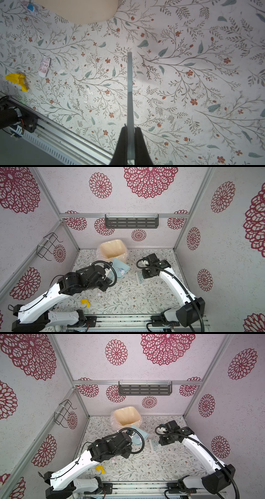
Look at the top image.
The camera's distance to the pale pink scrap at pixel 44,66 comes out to 338mm.
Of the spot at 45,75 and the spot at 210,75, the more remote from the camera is the spot at 45,75.
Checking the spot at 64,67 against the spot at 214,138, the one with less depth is the spot at 214,138.
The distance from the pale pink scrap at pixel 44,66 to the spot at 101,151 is 352mm.
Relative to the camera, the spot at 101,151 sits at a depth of 324mm.
